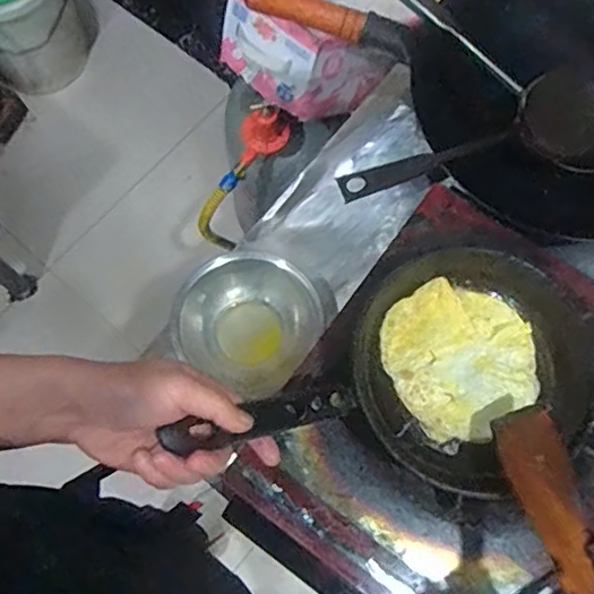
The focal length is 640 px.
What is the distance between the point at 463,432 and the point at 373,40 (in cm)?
42.5

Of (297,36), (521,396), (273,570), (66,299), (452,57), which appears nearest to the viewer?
(521,396)

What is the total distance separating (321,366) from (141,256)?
45.02 inches

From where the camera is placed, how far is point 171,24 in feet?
5.749

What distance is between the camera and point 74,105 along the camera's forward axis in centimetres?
173.3

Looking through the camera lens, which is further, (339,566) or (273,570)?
(273,570)

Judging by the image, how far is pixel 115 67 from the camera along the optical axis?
173.6 centimetres

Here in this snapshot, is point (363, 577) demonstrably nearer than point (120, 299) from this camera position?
Yes

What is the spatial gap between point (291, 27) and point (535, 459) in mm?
622

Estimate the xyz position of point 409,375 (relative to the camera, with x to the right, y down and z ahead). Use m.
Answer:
(0.098, 0.068, 0.560)

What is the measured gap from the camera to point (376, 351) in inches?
22.11

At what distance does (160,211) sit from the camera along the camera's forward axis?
1621 mm

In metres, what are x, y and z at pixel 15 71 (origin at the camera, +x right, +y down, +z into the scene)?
(-0.708, -0.566, 1.588)

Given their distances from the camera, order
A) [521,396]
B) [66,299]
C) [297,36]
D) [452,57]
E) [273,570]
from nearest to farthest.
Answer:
[521,396] < [452,57] < [297,36] < [273,570] < [66,299]

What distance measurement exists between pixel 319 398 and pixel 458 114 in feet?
1.462

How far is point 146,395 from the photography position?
0.422 meters

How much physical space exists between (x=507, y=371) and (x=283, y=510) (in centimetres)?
23.4

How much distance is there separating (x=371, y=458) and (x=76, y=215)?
1.240 metres

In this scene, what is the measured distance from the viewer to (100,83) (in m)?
1.738

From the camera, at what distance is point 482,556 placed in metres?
0.569

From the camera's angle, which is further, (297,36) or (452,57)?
(297,36)

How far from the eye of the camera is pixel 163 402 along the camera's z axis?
0.425 m

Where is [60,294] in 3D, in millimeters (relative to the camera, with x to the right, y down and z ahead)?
(-597, -6, 1605)
